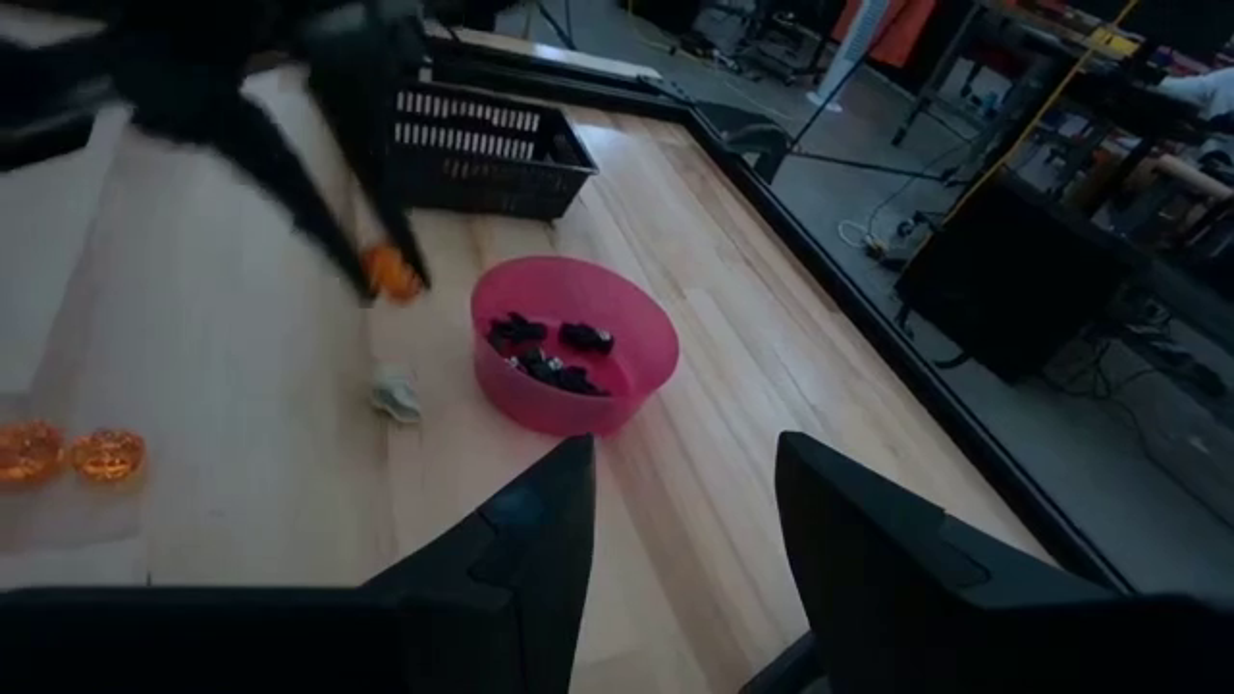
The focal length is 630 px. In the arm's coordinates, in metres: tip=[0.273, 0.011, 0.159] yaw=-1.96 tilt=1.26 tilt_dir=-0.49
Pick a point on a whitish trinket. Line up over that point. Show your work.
Whitish trinket: at (394, 394)
Going straight down, the gripper lands: below the picture
Offset right in the picture ≈ -0.079 m
Offset up in the picture ≈ 0.156 m
Picture right, in the arm's axes = (cos(yaw), sin(yaw)) = (cos(-1.96), sin(-1.96)) = (-0.379, -0.925)
Picture up, in the arm's axes = (-sin(yaw), cos(yaw)) = (0.925, -0.379)
Move = offset right × picture right + offset up × picture up = -0.079 × (-0.379, -0.925) + 0.156 × (0.925, -0.379) = (0.174, 0.014) m
Target = tip + move = (0.273, 0.011) + (0.174, 0.014) = (0.447, 0.025) m
Distance to move = √(0.174² + 0.014²) = 0.175 m
Lined up before moving (within 0.02 m)? 0.175 ≥ 0.02, so no
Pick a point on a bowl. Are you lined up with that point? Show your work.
Bowl: at (575, 346)
Going straight down, the gripper lands: below the picture
Offset right in the picture ≈ 0.010 m
Offset up in the picture ≈ 0.233 m
Picture right, in the arm's axes = (cos(yaw), sin(yaw)) = (cos(-1.96), sin(-1.96)) = (-0.379, -0.925)
Picture up, in the arm's axes = (-sin(yaw), cos(yaw)) = (0.925, -0.379)
Move = offset right × picture right + offset up × picture up = 0.010 × (-0.379, -0.925) + 0.233 × (0.925, -0.379) = (0.212, -0.098) m
Target = tip + move = (0.273, 0.011) + (0.212, -0.098) = (0.485, -0.087) m
Distance to move = √(0.212² + (-0.098)²) = 0.234 m
Lined up (within 0.02 m)? 0.234 ≥ 0.02, so no
